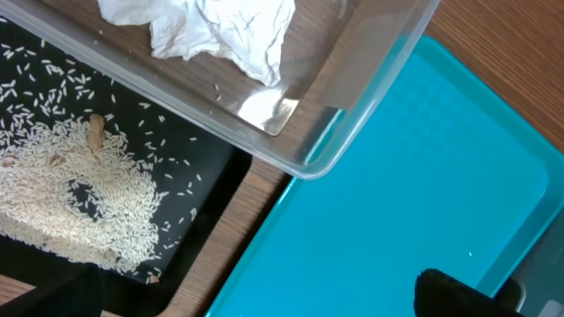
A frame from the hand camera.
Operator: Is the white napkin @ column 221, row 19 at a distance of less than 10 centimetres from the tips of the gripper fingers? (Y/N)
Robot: N
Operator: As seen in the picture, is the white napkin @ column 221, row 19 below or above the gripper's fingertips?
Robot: above
